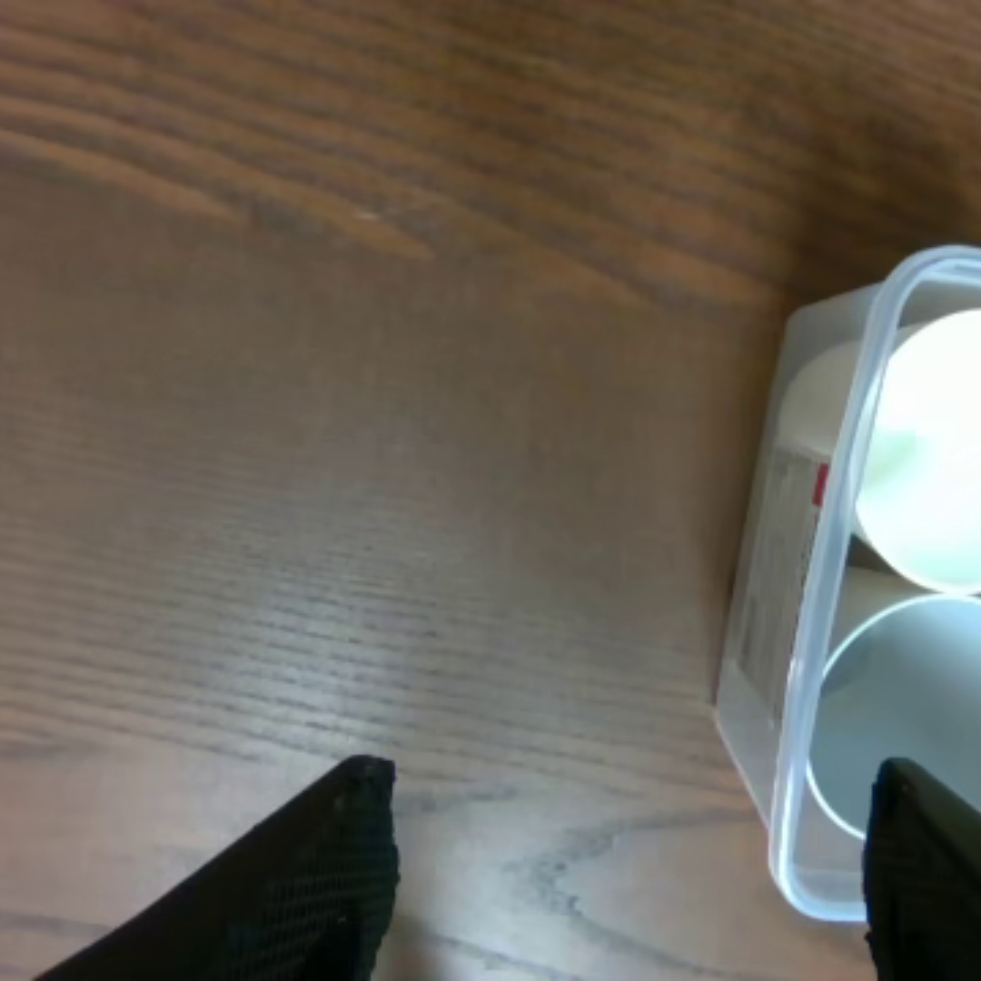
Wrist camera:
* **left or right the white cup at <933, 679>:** Right
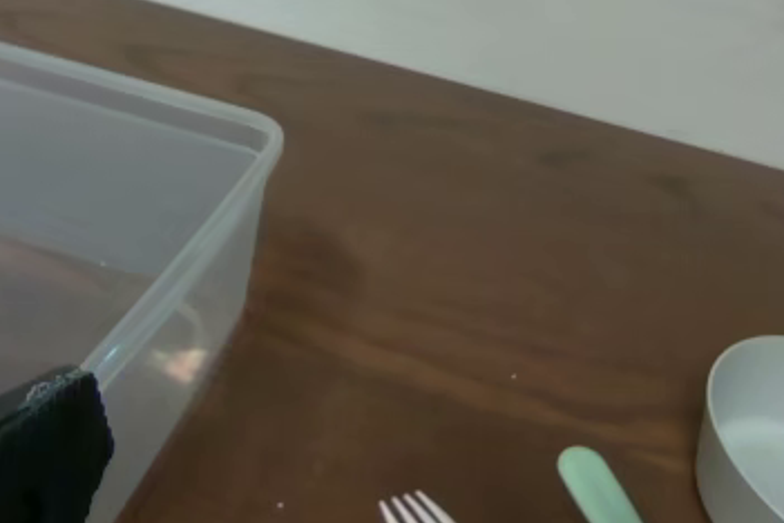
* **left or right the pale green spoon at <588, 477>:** Right
